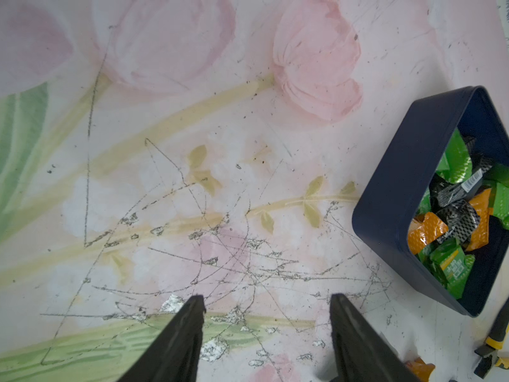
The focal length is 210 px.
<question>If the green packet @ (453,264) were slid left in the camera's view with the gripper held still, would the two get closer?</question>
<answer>Yes</answer>
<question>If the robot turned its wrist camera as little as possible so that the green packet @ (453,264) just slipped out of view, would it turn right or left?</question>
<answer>Left</answer>
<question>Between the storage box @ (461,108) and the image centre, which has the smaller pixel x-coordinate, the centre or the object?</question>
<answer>The centre</answer>
